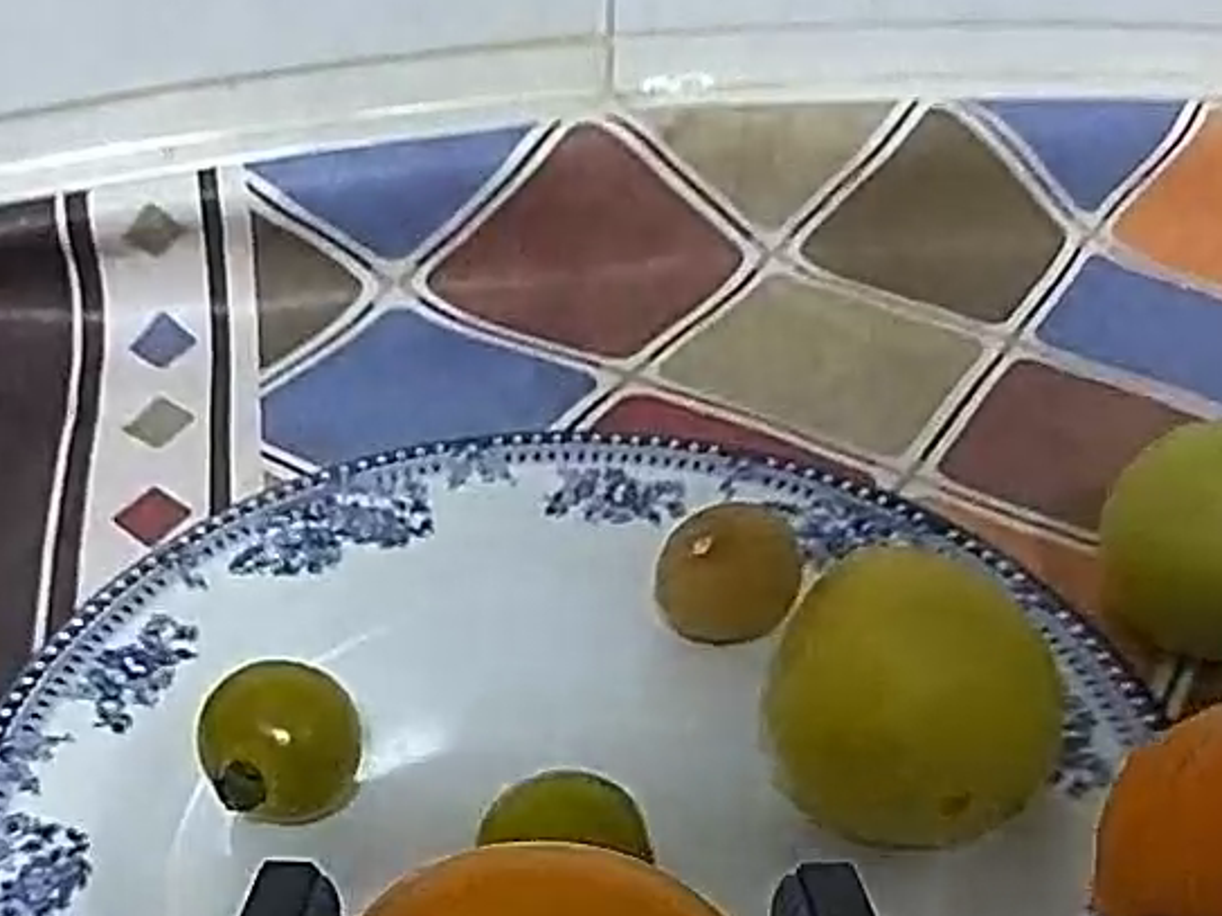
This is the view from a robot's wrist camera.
**Question:** Would moving the green round fruit at (275, 730) rightward in the camera view bring it horizontally closer to the yellow-green fruit at (912, 710)?
A. no
B. yes
**Answer:** B

**Question:** Which way, right or left in the image, would the yellow-green fruit at (912, 710) be shoved if the green round fruit at (275, 730) were pushed straight into it?
A. left
B. right
**Answer:** B

